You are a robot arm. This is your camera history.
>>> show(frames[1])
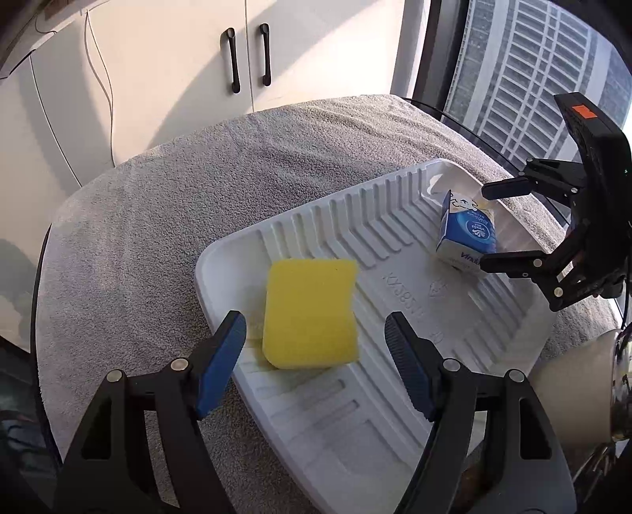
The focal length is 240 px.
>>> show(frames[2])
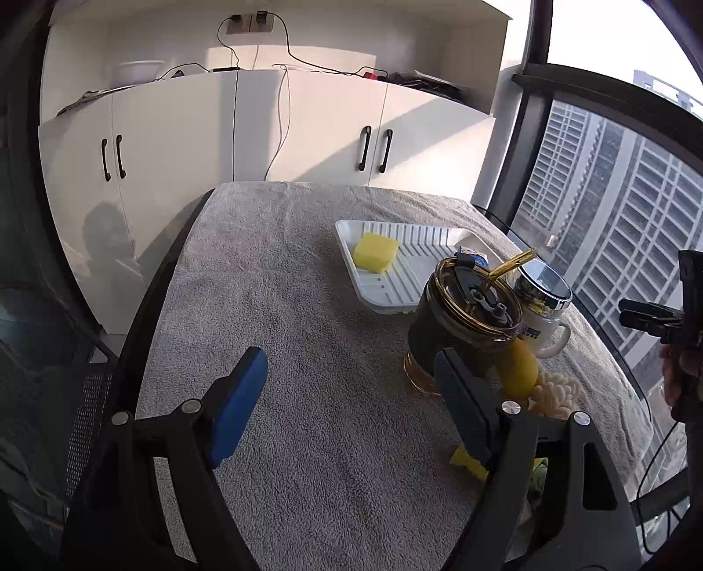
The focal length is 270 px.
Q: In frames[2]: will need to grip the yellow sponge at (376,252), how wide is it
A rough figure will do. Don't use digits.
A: six centimetres
